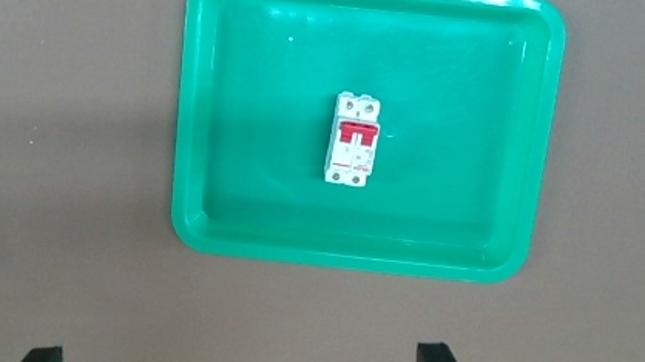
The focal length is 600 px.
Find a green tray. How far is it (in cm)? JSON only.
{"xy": [459, 65], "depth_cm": 54.7}
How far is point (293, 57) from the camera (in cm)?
55.4
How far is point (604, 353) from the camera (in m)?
0.585
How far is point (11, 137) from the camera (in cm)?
57.6
